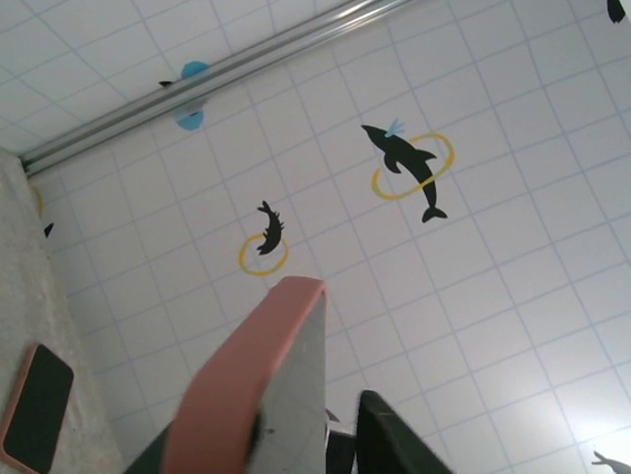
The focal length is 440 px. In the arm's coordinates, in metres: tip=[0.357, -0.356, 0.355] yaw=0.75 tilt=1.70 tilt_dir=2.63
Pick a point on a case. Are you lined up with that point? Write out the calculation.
Case: at (223, 419)
Going straight down, the gripper lands: left of the picture
Error right in the picture ≈ -0.019 m (measured in the arm's xy plane; from this camera angle, the point appears right of the landing spot)
Error up in the picture ≈ -0.032 m
Picture right, in the arm's axes = (cos(yaw), sin(yaw)) = (cos(0.75), sin(0.75)) = (0.732, 0.682)
Picture up, in the arm's axes = (-sin(yaw), cos(yaw)) = (-0.682, 0.732)
Move = error right × picture right + error up × picture up = -0.019 × (0.732, 0.682) + (-0.032) × (-0.682, 0.732) = (0.008, -0.036) m
Goal = tip + move = (0.357, -0.356) + (0.008, -0.036) = (0.365, -0.392) m
Distance to move = √(0.008² + (-0.036)²) = 0.037 m
Lined up (within 0.02 m)? 0.037 ≥ 0.02, so no
